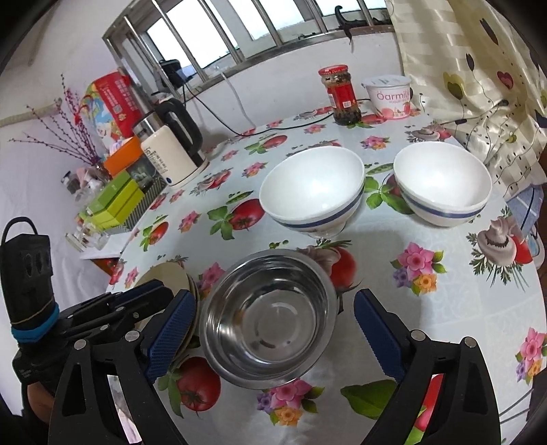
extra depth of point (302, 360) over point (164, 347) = 0.060 meters
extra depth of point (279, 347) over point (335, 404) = 0.054 meters
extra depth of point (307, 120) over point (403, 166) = 0.324 meters
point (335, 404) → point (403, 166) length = 0.232 meters
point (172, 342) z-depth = 0.081 meters
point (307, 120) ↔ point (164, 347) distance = 0.577 meters
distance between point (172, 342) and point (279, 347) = 0.123 meters
